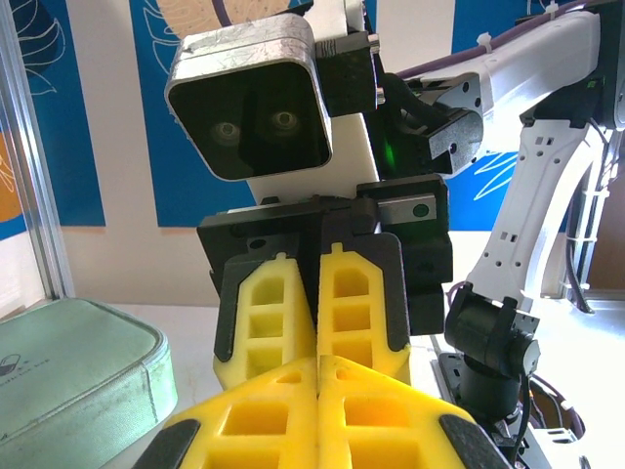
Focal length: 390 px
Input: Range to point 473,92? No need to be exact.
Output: 25 centimeters
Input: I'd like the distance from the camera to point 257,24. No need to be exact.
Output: 11 centimeters
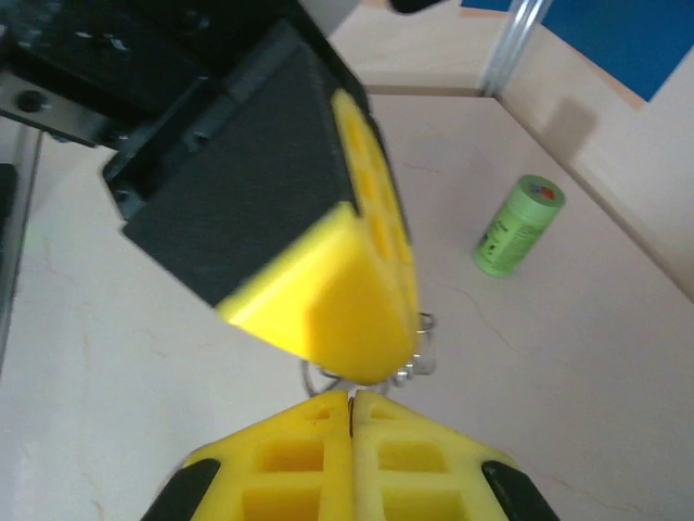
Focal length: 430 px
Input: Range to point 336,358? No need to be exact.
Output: 9 centimeters
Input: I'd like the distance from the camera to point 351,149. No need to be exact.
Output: 9 centimeters
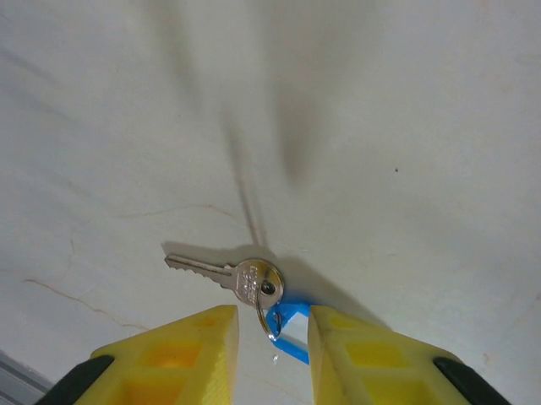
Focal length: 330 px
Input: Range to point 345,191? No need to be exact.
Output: 9 centimeters
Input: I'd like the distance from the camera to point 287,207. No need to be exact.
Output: 10 centimeters
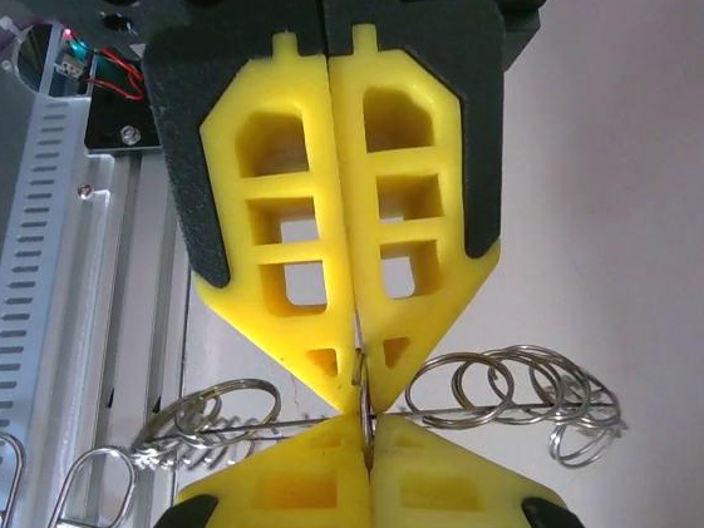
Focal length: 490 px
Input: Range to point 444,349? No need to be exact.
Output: 30 centimeters
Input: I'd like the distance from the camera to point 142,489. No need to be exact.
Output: 29 centimeters
